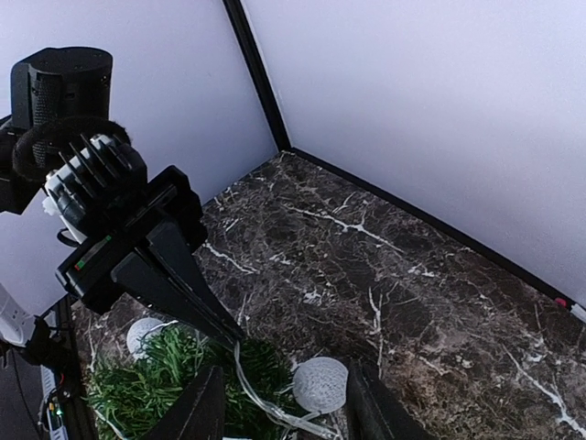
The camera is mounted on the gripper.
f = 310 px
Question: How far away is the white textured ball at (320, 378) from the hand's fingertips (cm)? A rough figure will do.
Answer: Approximately 16 centimeters

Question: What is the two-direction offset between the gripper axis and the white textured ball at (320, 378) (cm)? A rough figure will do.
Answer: Right: 3 centimeters, down: 13 centimeters

